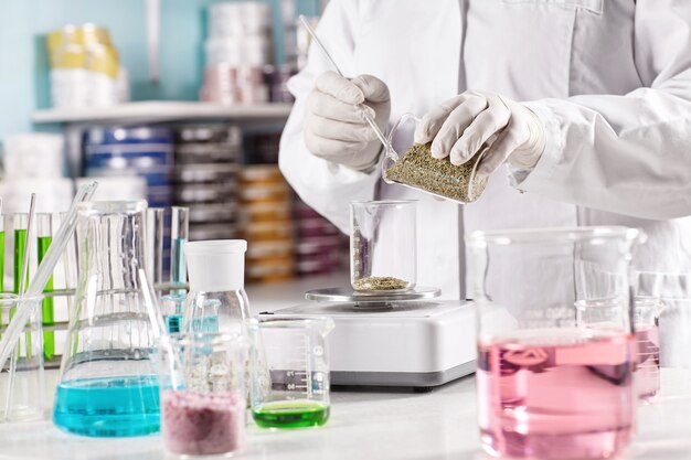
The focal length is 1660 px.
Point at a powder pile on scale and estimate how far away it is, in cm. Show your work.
Pixel: (380, 284)
Opposite edges: (352, 284), (410, 284)
Size in pixels = 410 - 352 = 58 px
True size ~ 5.9 cm
Depth = focal length * true size / size in pixels = 1660 * 5.9 / 58 = 168.9 cm
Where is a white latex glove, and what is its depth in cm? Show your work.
Pixel: (482, 129)
Opposite edges: (418, 124), (544, 139)
Size in pixels = sqrt((544 - 418)**2 + (139 - 124)**2) = 127 px
True size ~ 13.1 cm
Depth = focal length * true size / size in pixels = 1660 * 13.1 / 127 = 171.2 cm
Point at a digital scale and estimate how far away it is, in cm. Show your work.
Pixel: (393, 335)
Opposite edges: (261, 313), (475, 349)
Size in pixels = sqrt((475 - 261)**2 + (349 - 313)**2) = 217 px
True size ~ 21.0 cm
Depth = focal length * true size / size in pixels = 1660 * 21.0 / 217 = 160.6 cm
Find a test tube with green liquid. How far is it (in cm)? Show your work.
Pixel: (49, 287)
Opposite edges: (43, 213), (50, 359)
Size in pixels = sqrt((50 - 43)**2 + (359 - 213)**2) = 146 px
True size ~ 15.0 cm
Depth = focal length * true size / size in pixels = 1660 * 15.0 / 146 = 170.5 cm
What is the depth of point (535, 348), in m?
1.315
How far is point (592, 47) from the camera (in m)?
2.053
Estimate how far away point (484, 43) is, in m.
2.104
